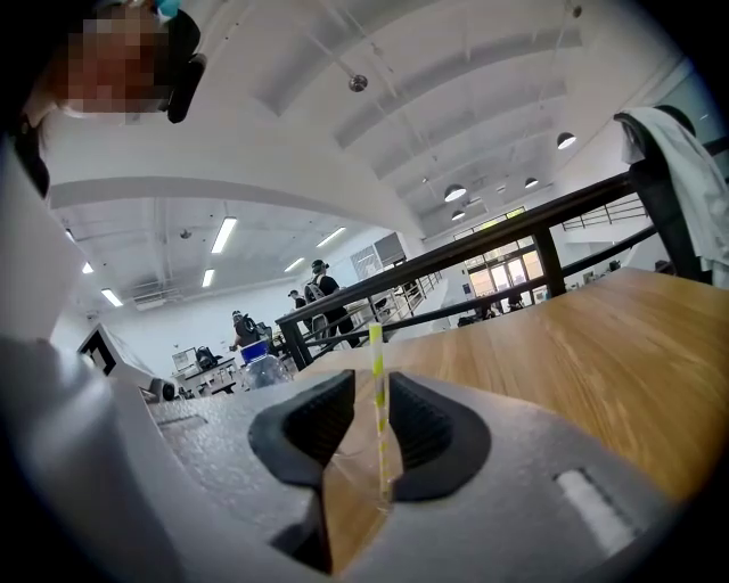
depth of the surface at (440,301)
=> 508.7 centimetres.
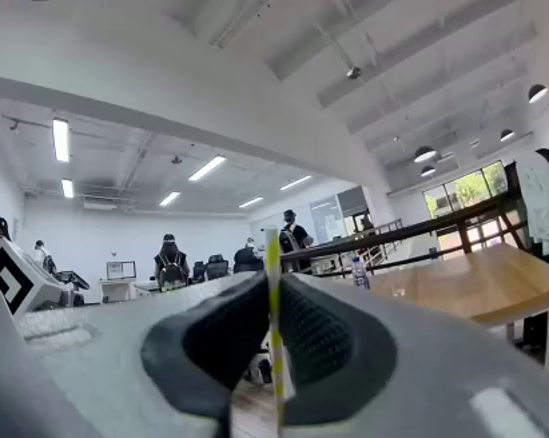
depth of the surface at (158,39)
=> 129.0 centimetres.
